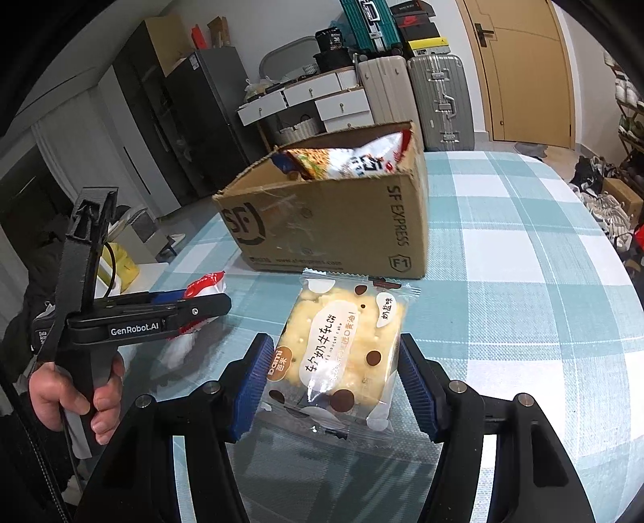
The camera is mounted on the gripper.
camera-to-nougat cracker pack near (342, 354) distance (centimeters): 10.4
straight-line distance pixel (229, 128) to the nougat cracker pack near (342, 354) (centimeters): 207.3
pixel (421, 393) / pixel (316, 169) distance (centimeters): 15.8
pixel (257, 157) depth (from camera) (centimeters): 185.8
